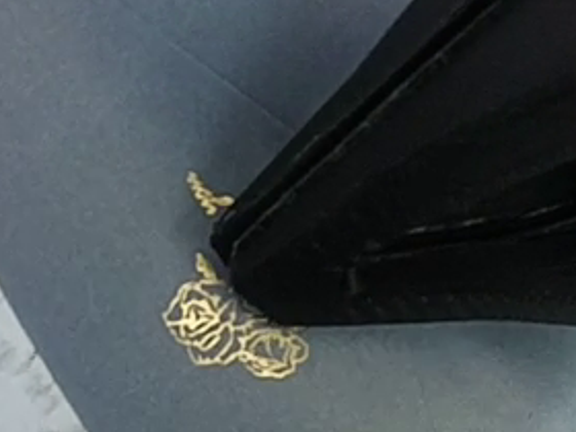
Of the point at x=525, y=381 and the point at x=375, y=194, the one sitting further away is the point at x=525, y=381.
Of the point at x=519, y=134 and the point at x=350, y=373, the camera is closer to the point at x=519, y=134.
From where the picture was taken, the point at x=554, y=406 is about 11.4 centimeters away.
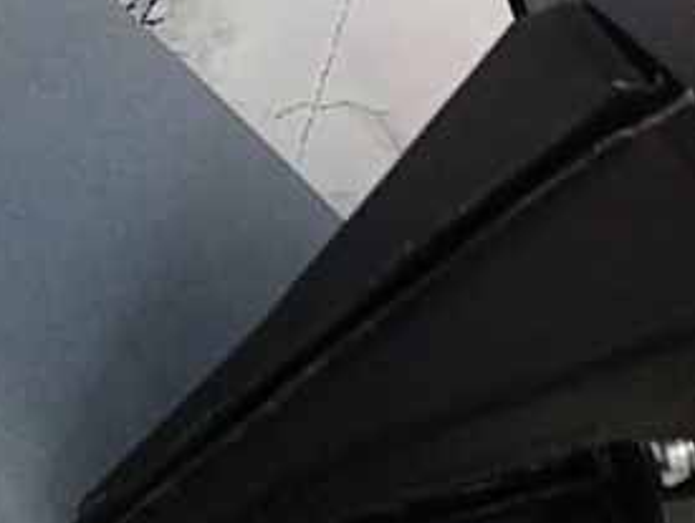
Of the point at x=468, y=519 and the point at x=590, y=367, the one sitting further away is the point at x=468, y=519.
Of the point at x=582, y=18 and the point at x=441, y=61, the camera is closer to the point at x=582, y=18.
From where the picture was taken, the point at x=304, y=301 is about 8.3 centimeters away.
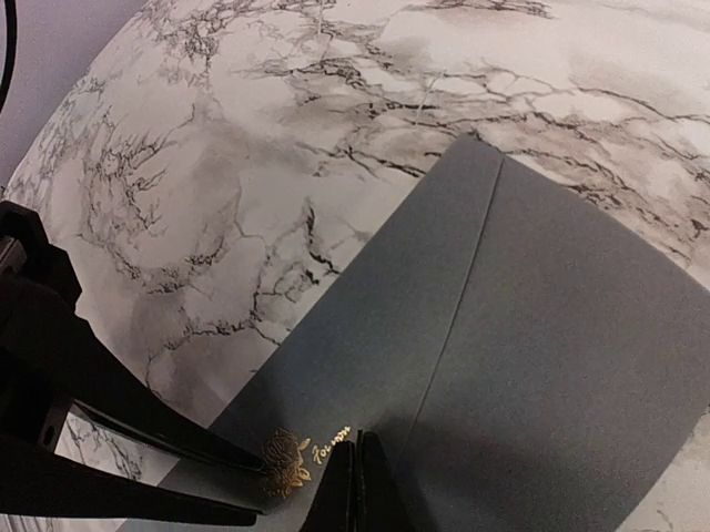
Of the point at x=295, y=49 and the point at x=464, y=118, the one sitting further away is the point at x=295, y=49.
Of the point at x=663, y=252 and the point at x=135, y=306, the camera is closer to the point at x=663, y=252.
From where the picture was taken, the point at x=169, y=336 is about 14.4 centimeters away.
